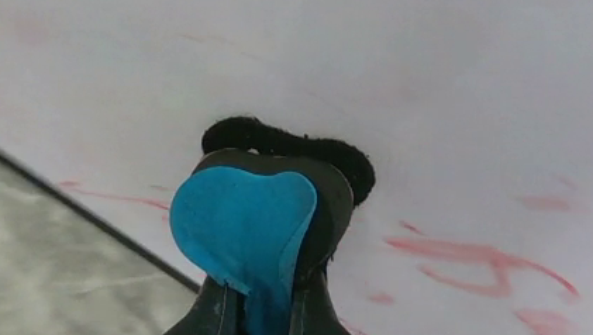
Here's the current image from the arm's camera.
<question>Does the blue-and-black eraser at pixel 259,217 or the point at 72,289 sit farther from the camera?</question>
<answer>the point at 72,289</answer>
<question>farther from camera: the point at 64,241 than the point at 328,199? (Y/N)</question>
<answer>Y</answer>
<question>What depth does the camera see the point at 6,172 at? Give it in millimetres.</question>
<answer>~209 mm</answer>
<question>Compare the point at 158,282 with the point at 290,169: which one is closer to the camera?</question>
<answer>the point at 290,169</answer>
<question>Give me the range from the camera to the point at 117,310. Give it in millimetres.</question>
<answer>~225 mm</answer>
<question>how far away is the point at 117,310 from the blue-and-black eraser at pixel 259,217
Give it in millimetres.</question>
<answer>~129 mm</answer>
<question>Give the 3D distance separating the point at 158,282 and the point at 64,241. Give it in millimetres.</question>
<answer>~37 mm</answer>
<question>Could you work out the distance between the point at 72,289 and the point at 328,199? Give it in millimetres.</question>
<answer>~138 mm</answer>
